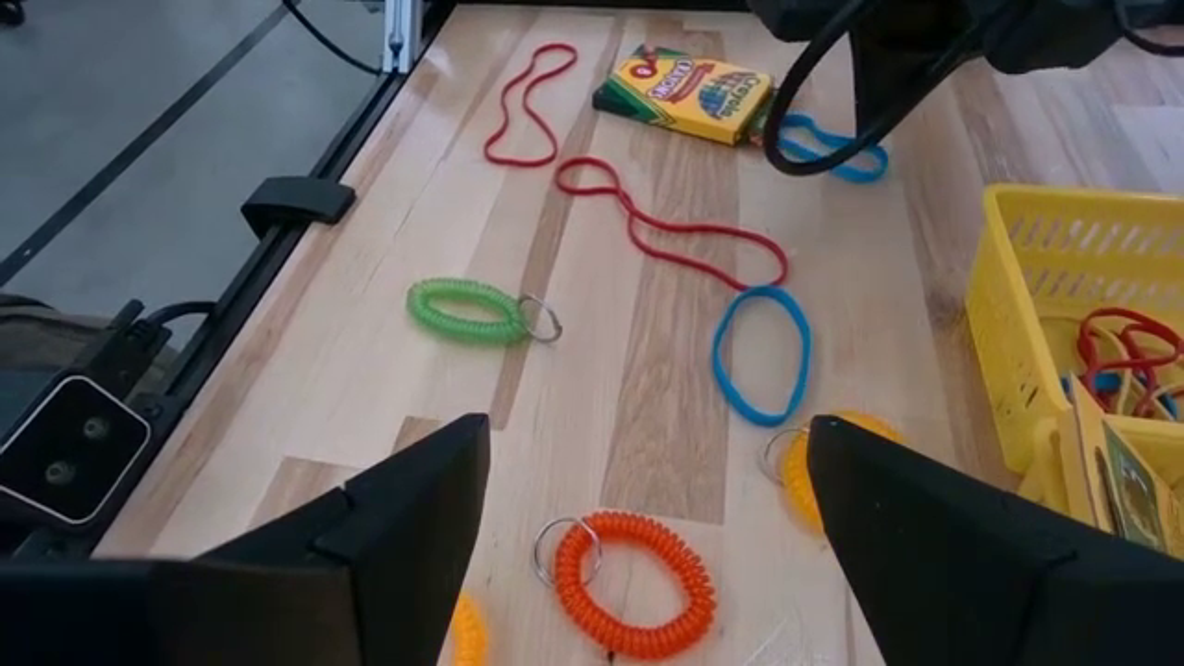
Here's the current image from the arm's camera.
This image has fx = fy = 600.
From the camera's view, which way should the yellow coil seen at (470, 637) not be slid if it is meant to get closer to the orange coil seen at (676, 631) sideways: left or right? Left
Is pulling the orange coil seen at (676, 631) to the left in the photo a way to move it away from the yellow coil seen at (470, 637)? No
